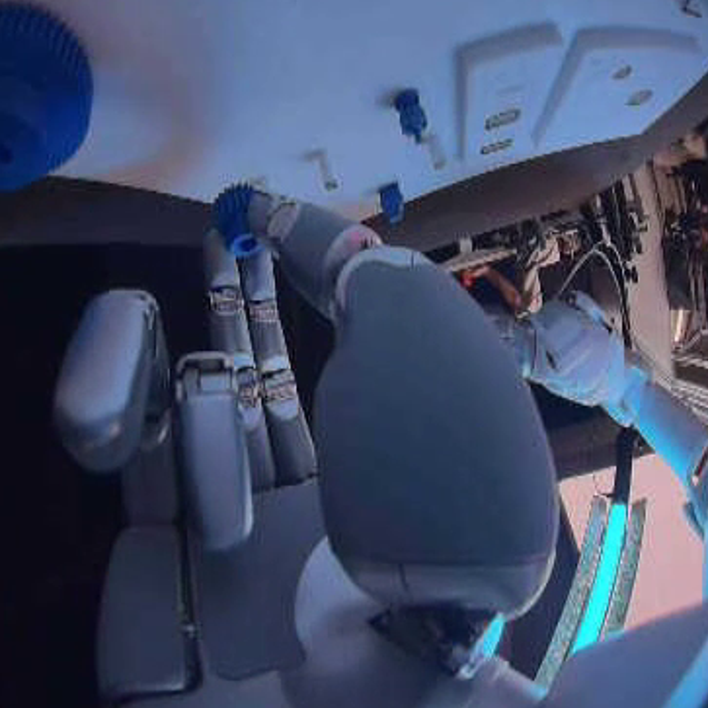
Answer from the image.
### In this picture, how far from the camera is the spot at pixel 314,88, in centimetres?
About 9.0 cm.

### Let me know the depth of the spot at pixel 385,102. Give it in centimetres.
About 11.0 cm.

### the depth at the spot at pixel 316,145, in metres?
About 0.131 m.

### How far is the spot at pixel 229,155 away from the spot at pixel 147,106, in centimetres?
About 5.3 cm.

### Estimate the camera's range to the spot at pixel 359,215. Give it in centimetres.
About 26.4 cm.

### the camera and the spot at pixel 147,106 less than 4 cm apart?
No.

